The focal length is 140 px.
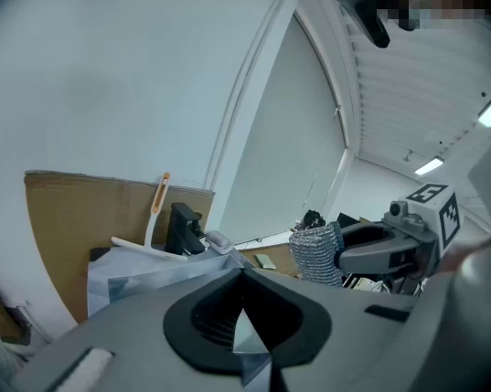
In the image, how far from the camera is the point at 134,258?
30.4 cm

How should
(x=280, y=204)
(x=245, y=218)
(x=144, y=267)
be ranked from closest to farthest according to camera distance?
(x=144, y=267), (x=245, y=218), (x=280, y=204)

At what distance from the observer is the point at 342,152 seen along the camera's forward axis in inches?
125.75

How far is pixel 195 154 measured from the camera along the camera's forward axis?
0.45 meters

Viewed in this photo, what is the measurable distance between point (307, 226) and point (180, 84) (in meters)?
2.67

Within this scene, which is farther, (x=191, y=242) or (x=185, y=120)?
(x=185, y=120)

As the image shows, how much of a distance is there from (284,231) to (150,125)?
2.08 metres

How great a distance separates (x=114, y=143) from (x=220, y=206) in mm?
440

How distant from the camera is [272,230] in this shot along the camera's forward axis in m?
1.68

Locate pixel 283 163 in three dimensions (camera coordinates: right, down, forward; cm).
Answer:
(36.5, -31.4, 128.2)

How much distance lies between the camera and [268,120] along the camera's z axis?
93.5cm

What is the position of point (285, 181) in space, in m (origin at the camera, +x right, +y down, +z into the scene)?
(0.427, -0.157, 1.440)

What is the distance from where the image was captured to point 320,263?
0.454 ft

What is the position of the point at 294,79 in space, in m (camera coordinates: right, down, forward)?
(0.424, -0.983, 0.950)

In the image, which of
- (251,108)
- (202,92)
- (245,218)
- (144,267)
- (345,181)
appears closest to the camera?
(144,267)

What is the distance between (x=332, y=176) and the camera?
3.06 metres

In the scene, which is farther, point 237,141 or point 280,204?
point 280,204

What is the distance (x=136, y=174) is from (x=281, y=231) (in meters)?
1.93

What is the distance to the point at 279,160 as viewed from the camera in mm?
1210

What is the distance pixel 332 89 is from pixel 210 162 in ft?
7.02

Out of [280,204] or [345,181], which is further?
[345,181]

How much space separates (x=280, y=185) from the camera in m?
1.39

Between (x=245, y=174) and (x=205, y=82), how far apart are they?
0.66 metres
